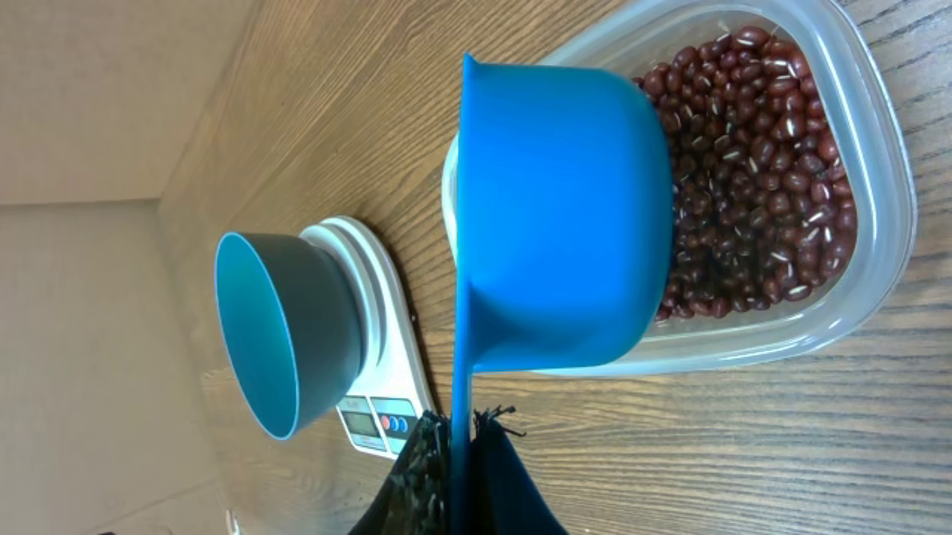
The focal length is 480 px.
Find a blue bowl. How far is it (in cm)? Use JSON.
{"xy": [289, 320], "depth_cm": 31.5}
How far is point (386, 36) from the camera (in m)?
0.35
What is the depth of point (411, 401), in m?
0.38
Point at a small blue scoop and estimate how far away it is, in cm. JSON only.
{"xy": [563, 193], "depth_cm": 9.7}
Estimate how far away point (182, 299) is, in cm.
101.4
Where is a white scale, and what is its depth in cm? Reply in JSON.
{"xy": [381, 407], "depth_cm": 41.6}
